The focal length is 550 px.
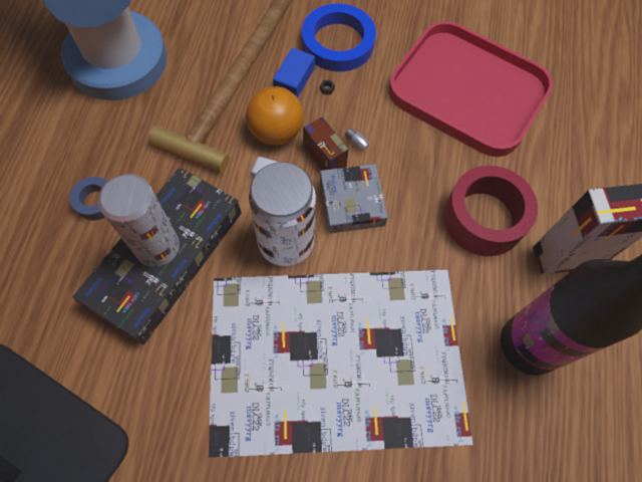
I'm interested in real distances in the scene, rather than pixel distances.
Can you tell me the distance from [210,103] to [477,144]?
1.234ft

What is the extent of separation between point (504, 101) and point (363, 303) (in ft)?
1.230

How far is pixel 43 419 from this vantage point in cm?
61.6

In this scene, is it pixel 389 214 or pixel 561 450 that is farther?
pixel 389 214

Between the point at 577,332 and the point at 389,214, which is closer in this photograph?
the point at 577,332

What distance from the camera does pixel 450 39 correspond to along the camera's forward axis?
0.854m

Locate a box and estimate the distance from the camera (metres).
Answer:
[353, 198], 0.715 metres

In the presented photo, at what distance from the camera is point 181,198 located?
0.695 meters

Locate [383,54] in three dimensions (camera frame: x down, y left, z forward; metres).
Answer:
(-0.284, -0.096, 0.844)

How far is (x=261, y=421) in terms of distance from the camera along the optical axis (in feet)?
2.067

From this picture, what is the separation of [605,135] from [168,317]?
65.5 cm

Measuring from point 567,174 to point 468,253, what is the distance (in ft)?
0.630

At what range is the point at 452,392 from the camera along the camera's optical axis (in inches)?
25.50

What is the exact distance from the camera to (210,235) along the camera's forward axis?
67.6cm

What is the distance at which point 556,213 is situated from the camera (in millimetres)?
744

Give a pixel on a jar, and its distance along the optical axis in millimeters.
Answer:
(283,213), 575 millimeters

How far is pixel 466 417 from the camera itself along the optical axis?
0.637 meters

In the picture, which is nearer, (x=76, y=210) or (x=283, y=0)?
(x=76, y=210)

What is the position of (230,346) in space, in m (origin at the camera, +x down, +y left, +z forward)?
(0.127, 0.109, 0.663)
